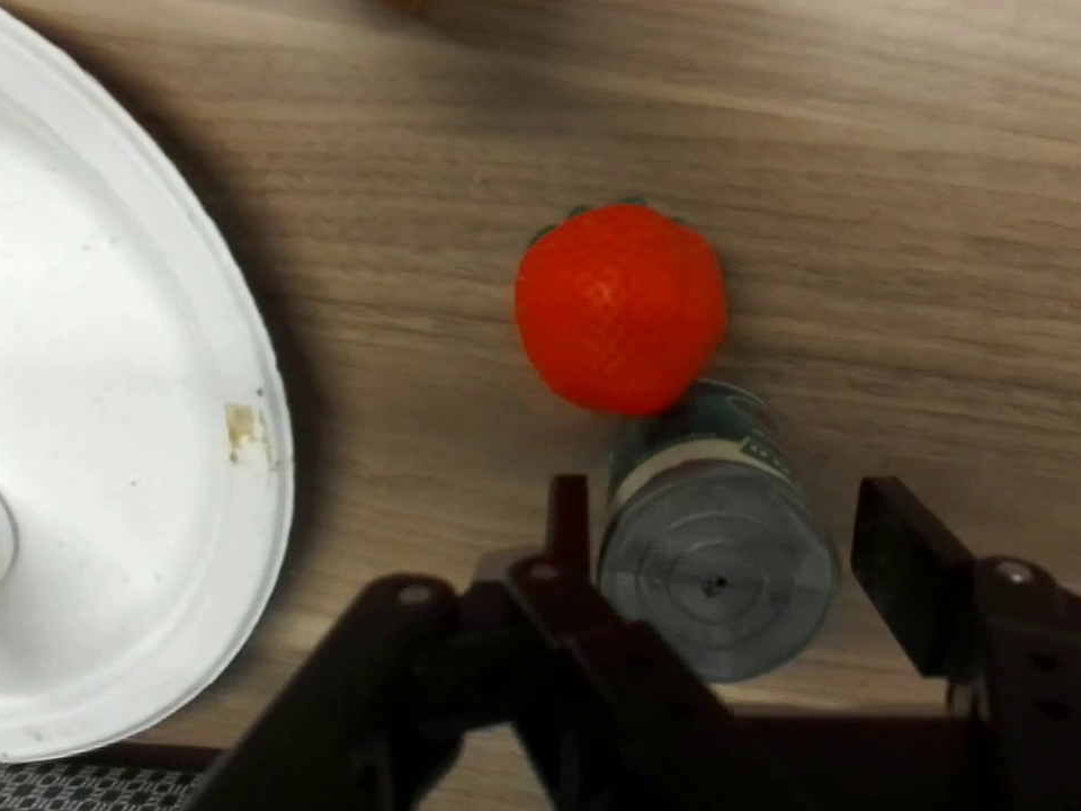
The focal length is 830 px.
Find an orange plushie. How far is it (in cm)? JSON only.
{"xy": [619, 274], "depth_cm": 16.0}
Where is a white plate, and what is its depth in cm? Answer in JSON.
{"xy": [63, 362], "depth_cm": 21.8}
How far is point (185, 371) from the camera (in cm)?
21.4
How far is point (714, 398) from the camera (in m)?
0.191
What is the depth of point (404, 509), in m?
0.226
